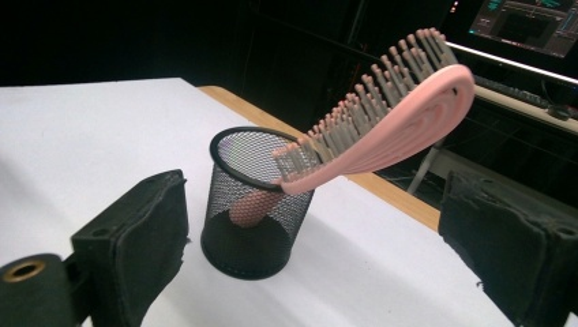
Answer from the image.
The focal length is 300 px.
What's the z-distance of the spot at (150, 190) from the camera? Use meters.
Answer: 0.08
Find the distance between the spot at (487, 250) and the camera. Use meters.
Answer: 0.07
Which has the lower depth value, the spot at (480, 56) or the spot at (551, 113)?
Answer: spot at (551, 113)
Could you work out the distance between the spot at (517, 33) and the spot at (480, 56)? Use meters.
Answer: 0.14
